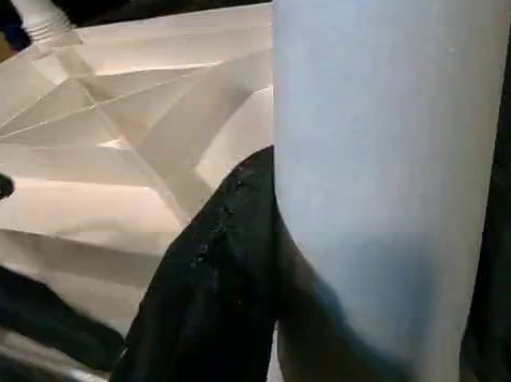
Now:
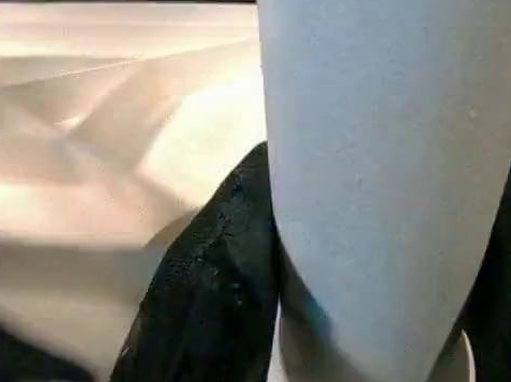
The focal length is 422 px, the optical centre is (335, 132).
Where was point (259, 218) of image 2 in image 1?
on the gripper
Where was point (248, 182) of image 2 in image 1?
on the gripper
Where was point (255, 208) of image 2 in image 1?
on the gripper
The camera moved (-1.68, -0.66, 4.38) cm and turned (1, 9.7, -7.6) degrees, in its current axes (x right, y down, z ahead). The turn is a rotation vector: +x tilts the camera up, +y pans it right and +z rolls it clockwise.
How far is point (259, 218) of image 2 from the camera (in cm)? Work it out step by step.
In image 1: it moves with the camera, so can't triangulate
Depth by eye ≈ 6.8 cm
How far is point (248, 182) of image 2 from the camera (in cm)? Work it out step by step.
In image 1: it moves with the camera, so can't triangulate
Depth by eye ≈ 7.5 cm
